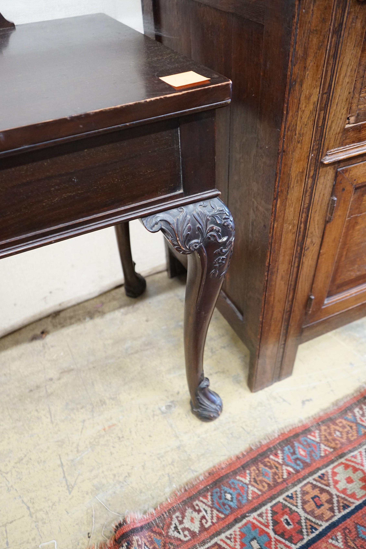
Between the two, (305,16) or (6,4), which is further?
(6,4)

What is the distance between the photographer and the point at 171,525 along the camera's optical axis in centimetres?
87

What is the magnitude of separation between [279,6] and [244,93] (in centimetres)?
17

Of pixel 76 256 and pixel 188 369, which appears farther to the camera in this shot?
pixel 76 256

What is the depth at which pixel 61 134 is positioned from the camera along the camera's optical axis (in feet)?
1.72

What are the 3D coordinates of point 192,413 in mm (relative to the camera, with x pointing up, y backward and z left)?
(-358, -1080, -25)

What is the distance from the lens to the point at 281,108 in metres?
0.68

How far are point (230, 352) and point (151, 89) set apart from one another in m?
0.84

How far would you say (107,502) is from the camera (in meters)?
0.92

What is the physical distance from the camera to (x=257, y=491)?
917 millimetres

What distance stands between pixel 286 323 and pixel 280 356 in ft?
0.38

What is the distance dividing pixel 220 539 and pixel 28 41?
1070 mm

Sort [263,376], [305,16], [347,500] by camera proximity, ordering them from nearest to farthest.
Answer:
1. [305,16]
2. [347,500]
3. [263,376]

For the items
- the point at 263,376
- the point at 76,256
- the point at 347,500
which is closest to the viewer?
the point at 347,500

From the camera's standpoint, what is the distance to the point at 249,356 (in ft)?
4.04

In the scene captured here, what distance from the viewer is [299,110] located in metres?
0.69

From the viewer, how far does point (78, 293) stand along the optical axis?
4.66 ft

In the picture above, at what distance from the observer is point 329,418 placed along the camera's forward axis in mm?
1051

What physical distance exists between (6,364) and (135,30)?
952 mm

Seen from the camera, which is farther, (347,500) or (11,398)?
(11,398)

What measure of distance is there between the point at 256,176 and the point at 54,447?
79cm

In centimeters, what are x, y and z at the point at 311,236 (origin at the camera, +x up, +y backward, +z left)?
(8, -87, -27)

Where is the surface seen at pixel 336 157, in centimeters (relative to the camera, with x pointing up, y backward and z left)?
(21, -77, -28)
